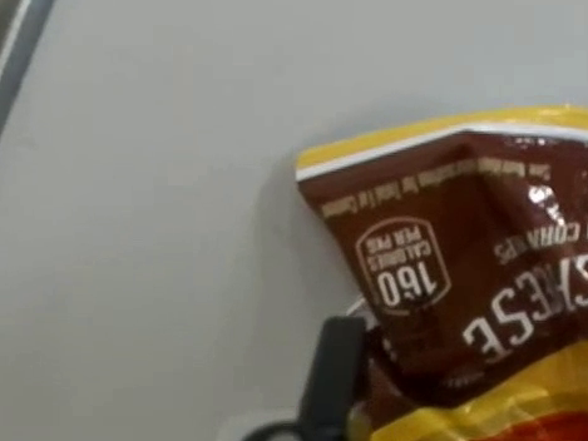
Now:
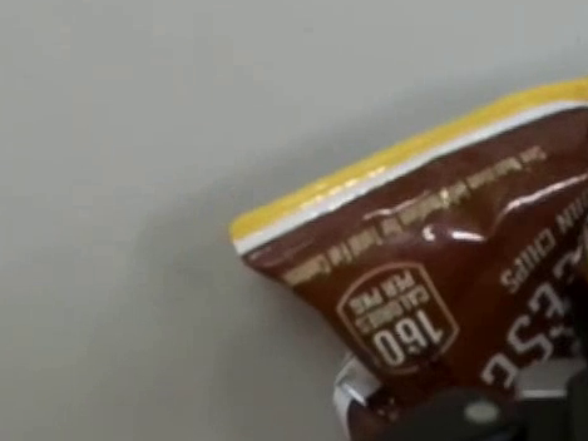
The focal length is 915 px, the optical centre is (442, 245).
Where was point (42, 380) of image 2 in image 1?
[154, 329]
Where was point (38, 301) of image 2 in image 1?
[151, 260]
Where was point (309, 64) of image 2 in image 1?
[383, 47]
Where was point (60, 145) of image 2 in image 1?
[169, 124]
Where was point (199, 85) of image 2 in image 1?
[288, 68]
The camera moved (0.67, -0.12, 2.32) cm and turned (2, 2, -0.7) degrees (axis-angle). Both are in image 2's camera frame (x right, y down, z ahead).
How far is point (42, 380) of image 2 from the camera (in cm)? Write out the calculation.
Same point in image 1: (154, 329)
Lens distortion: small
Corrected for the turn = (154, 329) rotated by (-2, -2, 0.7) degrees = (116, 359)
Parallax in x = 116 - 42 = 74 px
Pixels from centre = 116 - 442 = -326 px
Depth = (focal length * move right - pixels from centre * move ahead) / parallax = (915 * 0.67 - (-326) * 2.32) / 74 = (613.05 - (-756.32)) / 74 = 1369.37 / 74 = 18.5 cm
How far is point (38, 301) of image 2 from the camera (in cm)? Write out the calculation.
Same point in image 1: (151, 260)
Lens distortion: small
Corrected for the turn = (151, 260) rotated by (-2, -2, 0.7) degrees = (115, 289)
Parallax in x = 115 - 38 = 77 px
Pixels from centre = 115 - 442 = -327 px
Depth = (focal length * move right - pixels from centre * move ahead) / parallax = (915 * 0.67 - (-327) * 2.32) / 77 = (613.05 - (-758.64)) / 77 = 1371.69 / 77 = 17.8 cm
